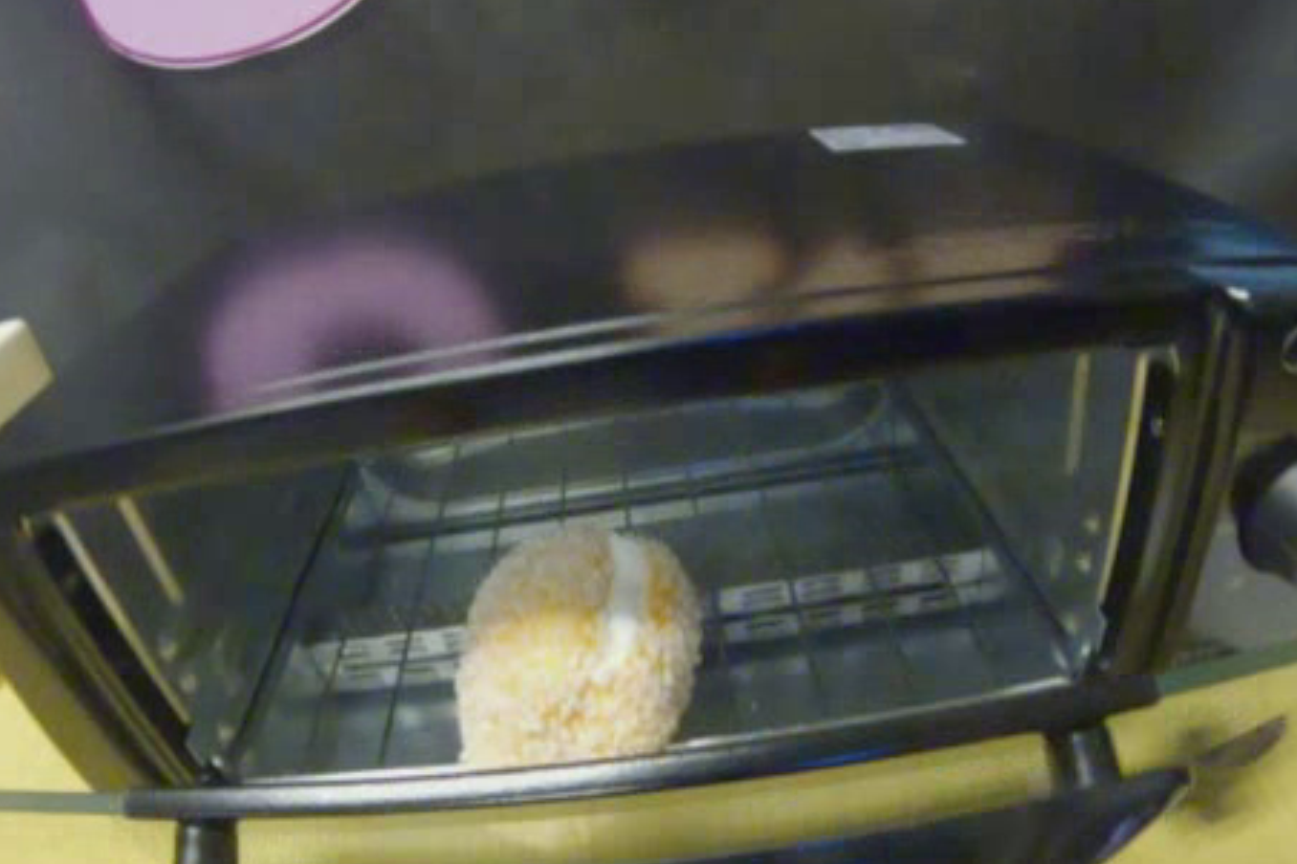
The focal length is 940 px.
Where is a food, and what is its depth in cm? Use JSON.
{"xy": [575, 647], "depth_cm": 20.4}
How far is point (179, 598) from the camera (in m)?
0.227
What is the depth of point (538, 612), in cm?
21.1
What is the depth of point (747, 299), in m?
0.169
